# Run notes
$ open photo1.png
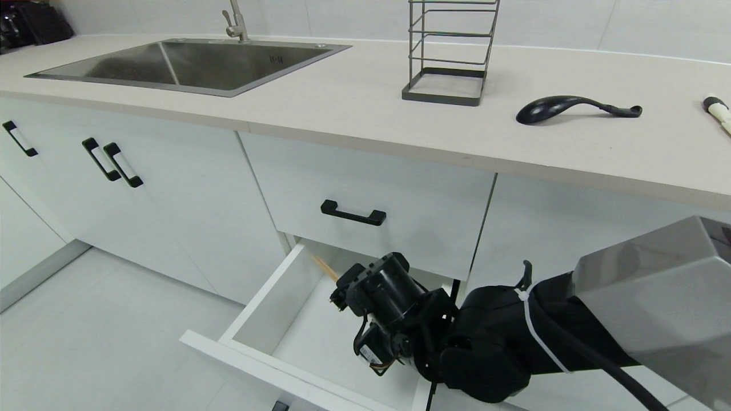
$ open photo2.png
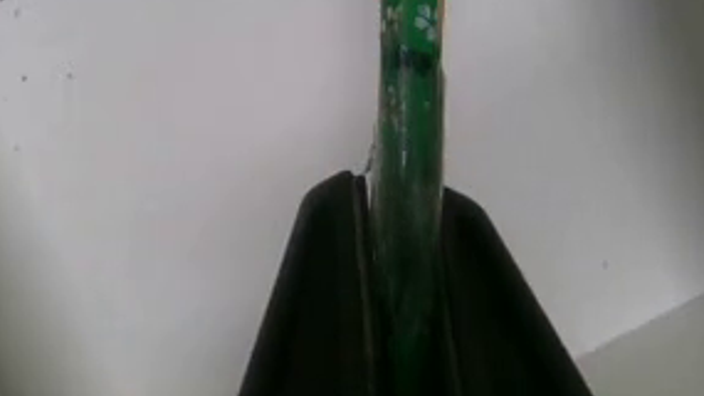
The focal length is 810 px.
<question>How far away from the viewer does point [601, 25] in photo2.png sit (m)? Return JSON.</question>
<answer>{"answer_m": 0.28}</answer>
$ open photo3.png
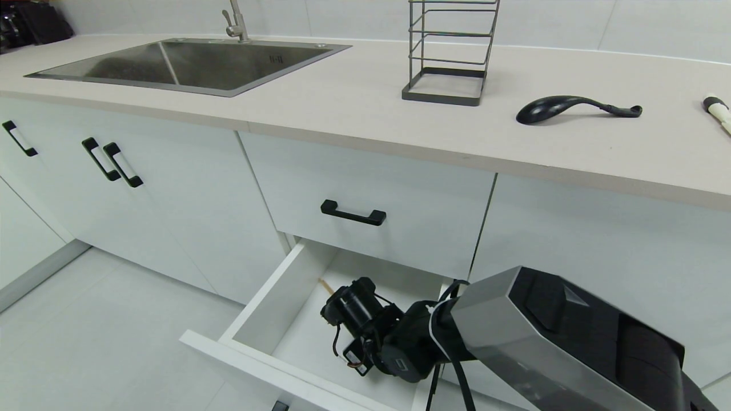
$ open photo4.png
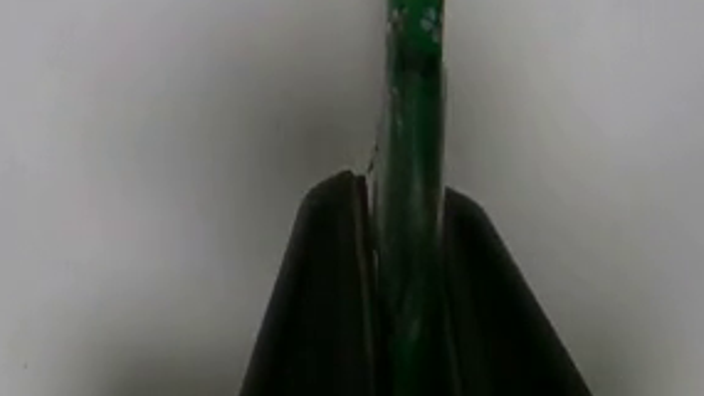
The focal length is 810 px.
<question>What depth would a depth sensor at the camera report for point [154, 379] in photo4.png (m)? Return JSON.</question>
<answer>{"answer_m": 0.16}</answer>
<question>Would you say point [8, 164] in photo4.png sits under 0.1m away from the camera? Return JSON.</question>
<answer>{"answer": false}</answer>
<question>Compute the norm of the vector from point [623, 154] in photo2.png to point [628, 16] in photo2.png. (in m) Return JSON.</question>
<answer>{"answer_m": 0.05}</answer>
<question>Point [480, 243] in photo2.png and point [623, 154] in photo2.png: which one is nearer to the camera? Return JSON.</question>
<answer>{"answer": "point [480, 243] in photo2.png"}</answer>
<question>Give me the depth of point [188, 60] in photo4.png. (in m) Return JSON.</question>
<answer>{"answer_m": 0.15}</answer>
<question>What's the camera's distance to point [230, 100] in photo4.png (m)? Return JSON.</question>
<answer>{"answer_m": 0.16}</answer>
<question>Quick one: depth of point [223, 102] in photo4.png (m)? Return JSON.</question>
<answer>{"answer_m": 0.16}</answer>
